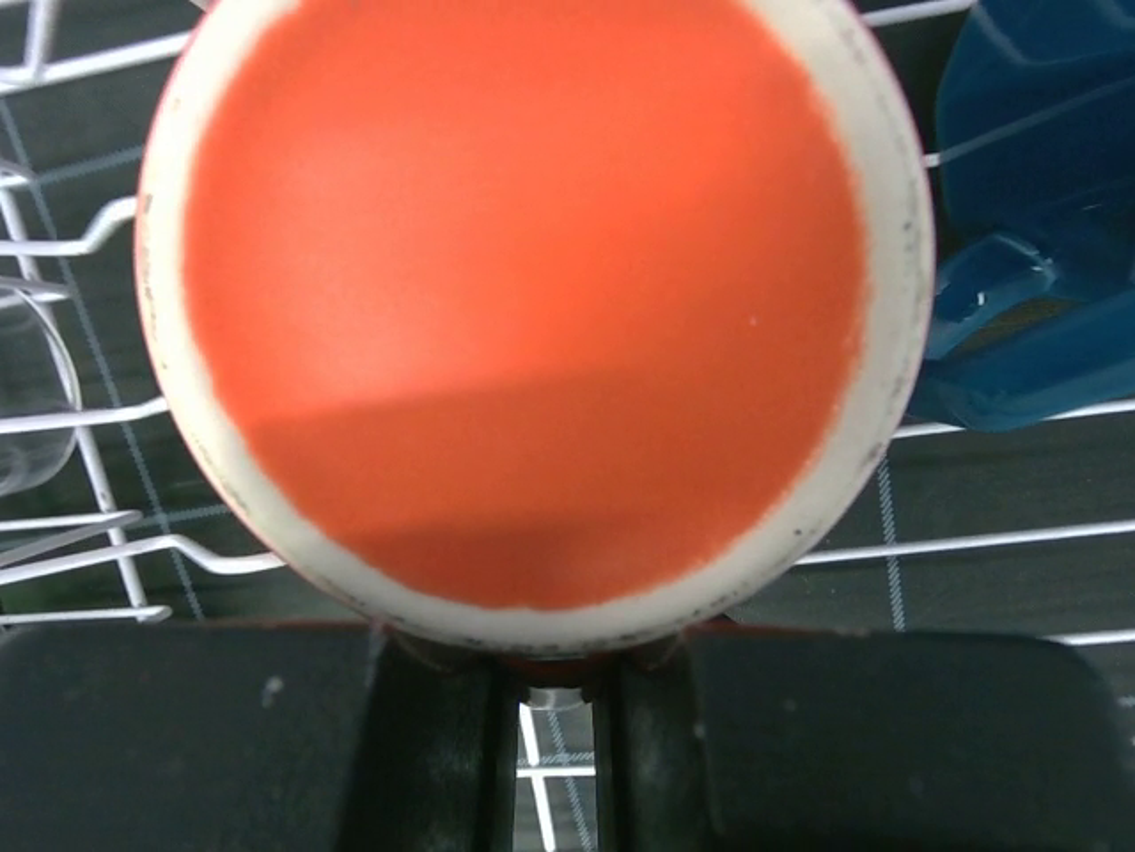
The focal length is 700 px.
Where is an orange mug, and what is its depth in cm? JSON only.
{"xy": [534, 300], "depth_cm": 6.4}
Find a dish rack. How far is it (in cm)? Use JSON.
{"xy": [41, 545], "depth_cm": 21.6}
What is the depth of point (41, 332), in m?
0.193
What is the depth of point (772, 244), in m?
0.064
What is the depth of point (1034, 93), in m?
0.124
